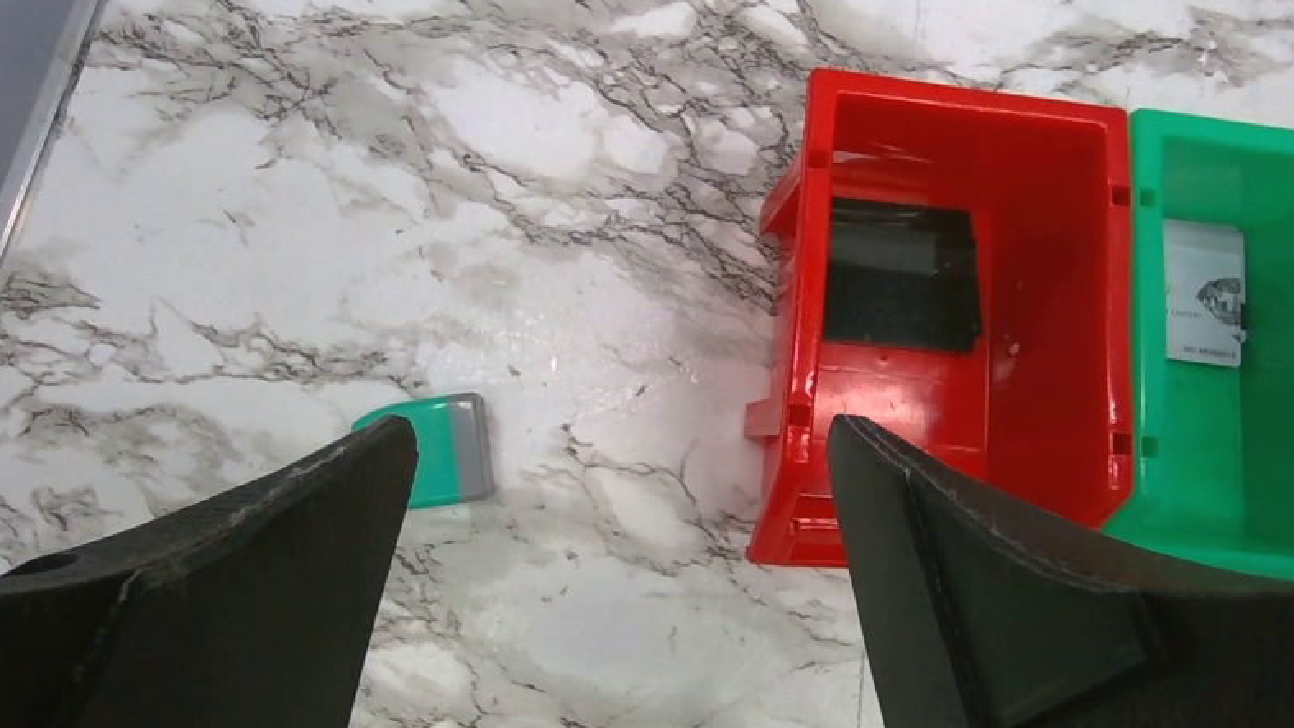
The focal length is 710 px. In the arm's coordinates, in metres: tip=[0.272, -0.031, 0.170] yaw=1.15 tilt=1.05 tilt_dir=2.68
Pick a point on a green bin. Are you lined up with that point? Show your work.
Green bin: pixel (1238, 490)
Spot straight below the gripper: (615, 452)
Offset right in the picture ≈ 0.279 m
Offset up in the picture ≈ -0.019 m
Picture right, in the arm's axes = (cos(yaw), sin(yaw)) = (cos(1.15), sin(1.15)) = (0.408, 0.913)
Picture up, in the arm's axes = (-sin(yaw), cos(yaw)) = (-0.913, 0.408)
Move = offset right × picture right + offset up × picture up = 0.279 × (0.408, 0.913) + (-0.019) × (-0.913, 0.408) = (0.131, 0.247) m
Target = tip + move = (0.272, -0.031) + (0.131, 0.247) = (0.403, 0.216) m
Length of the move = √(0.131² + 0.247²) = 0.280 m
Lined up (within 0.02 m)? 0.280 ≥ 0.02, so no
